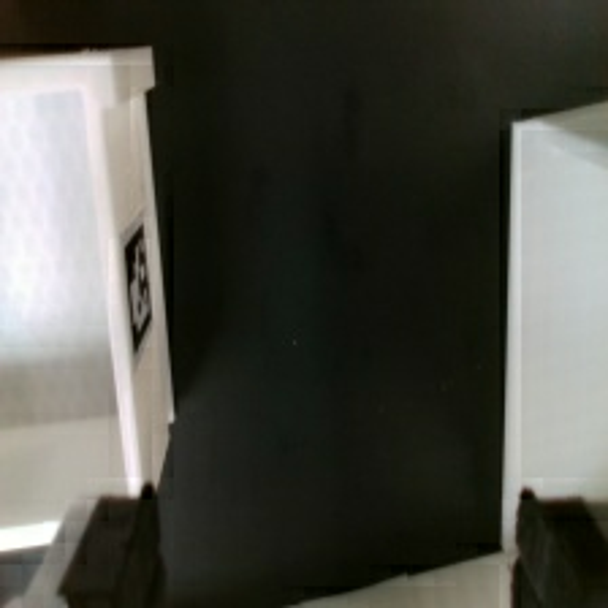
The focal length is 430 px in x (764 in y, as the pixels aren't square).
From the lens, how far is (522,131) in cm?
17.1

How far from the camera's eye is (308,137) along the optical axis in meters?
0.164

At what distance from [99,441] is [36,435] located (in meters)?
0.027

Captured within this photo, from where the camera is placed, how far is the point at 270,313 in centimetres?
17.6

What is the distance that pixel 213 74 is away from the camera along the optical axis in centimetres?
15.7

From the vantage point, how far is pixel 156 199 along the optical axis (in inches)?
6.45

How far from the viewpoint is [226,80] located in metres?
0.158

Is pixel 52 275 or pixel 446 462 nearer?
pixel 52 275

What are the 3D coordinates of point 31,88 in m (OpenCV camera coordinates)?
(-0.072, -0.031, 0.111)

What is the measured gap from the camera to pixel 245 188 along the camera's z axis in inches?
6.53

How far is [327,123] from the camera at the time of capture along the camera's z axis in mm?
164

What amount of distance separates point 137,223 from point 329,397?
8.7 centimetres

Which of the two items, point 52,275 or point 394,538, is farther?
point 394,538

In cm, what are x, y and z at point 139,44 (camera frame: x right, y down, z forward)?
(-6.0, -5.1, 15.3)

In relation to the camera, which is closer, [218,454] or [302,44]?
[302,44]

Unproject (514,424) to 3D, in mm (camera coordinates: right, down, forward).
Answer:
(93, 32, 195)

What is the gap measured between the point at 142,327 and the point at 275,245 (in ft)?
0.174

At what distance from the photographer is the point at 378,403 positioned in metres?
0.188

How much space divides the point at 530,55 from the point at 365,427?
10.7 centimetres

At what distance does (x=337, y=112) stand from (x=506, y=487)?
12.7cm

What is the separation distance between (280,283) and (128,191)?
6.1 cm
